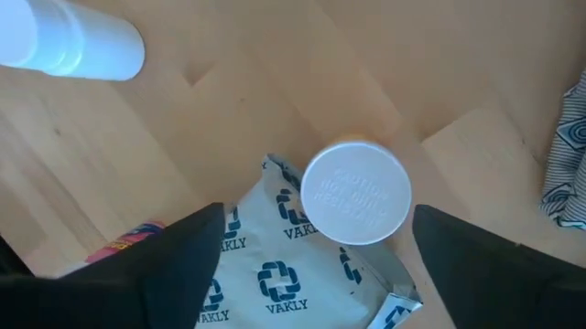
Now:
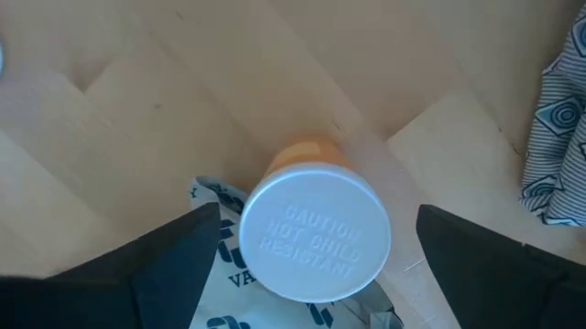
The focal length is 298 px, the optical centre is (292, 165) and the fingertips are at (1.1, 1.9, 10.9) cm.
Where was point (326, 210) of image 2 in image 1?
[364, 174]
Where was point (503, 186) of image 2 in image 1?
[524, 192]
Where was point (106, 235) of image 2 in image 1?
[189, 196]
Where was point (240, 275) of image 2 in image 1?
[292, 230]
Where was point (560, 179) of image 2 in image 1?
[574, 187]
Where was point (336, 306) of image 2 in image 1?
[364, 270]
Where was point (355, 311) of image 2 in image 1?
[380, 279]
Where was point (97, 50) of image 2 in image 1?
[206, 56]
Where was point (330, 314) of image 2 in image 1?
[359, 274]
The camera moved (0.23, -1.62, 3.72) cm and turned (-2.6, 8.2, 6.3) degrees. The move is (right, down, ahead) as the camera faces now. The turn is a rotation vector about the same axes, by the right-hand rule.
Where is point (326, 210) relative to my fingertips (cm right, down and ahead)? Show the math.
Same point in image 1: (364, 174)
Lens distortion: small
Without the rotation = (364, 174) rotated by (2.6, -8.2, -6.3) degrees = (320, 155)
Disparity in y = 155 - 210 = -55 px
Pixels from centre = 155 - 165 = -10 px
Depth = (focal length · move down - pixels from centre · move ahead) / disparity = (298 · (-1.62) - (-10) · 3.72) / (-55) = (-482.76 - (-37.2)) / (-55) = -445.56 / (-55) = 8.1 cm
Right of the camera = (x - centre x) · depth / focal length = (326 - 292) · 8.1 / 298 = 0.9 cm
Down from the camera = (y - centre y) · depth / focal length = (210 - 165) · 8.1 / 298 = 1.2 cm
From the fingertips = (right, down, depth) - fingertips = (0.9, 1.2, 8.1) - (1.1, 1.9, 10.9) = (-0.2, -0.7, -2.8) cm
If I closed now, would that point be between the fingertips? maybe
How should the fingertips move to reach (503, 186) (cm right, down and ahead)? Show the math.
Same point in image 1: (524, 192)
Lens distortion: small
Without the rotation = (524, 192) rotated by (2.6, -8.2, -6.3) degrees = (462, 156)
Disparity in x = 462 - 503 = -41 px
Pixels from centre = 462 - 292 = 170 px
Depth = (focal length · move right - pixels from centre · move ahead) / disparity = (298 · 0.23 - 170 · 3.72) / (-41) = (68.54 - 632.4) / (-41) = -563.86 / (-41) = 13.8 cm
Right of the camera = (x - centre x) · depth / focal length = (503 - 292) · 13.8 / 298 = 9.8 cm
Down from the camera = (y - centre y) · depth / focal length = (186 - 165) · 13.8 / 298 = 1.0 cm
From the fingertips = (right, down, depth) - fingertips = (9.8, 1.0, 13.8) - (1.1, 1.9, 10.9) = (8.7, -0.9, 2.9) cm
If I closed now, would that point be between the fingertips? no
